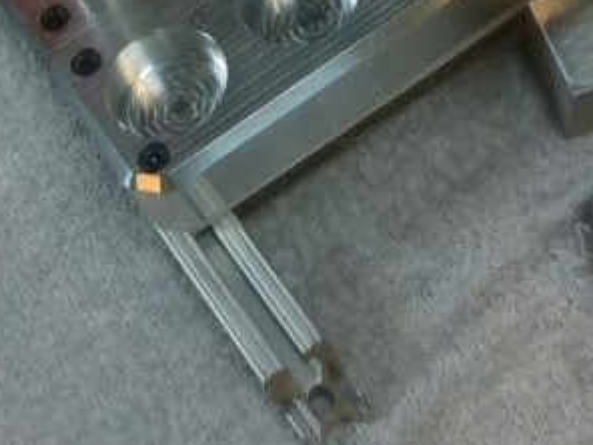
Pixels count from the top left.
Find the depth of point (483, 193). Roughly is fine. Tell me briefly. Around 16 in.
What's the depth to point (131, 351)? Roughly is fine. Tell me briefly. That's 17 in.
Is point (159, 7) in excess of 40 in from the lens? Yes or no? no
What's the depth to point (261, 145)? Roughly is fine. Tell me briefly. I'd estimate 15 in.
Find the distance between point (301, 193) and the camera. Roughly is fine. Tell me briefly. The camera is 17 in from point (301, 193).
